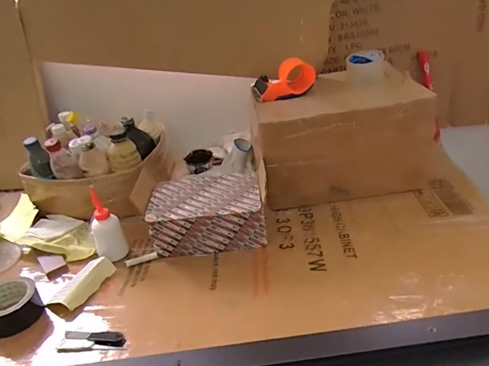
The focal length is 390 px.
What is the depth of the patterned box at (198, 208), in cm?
83.3
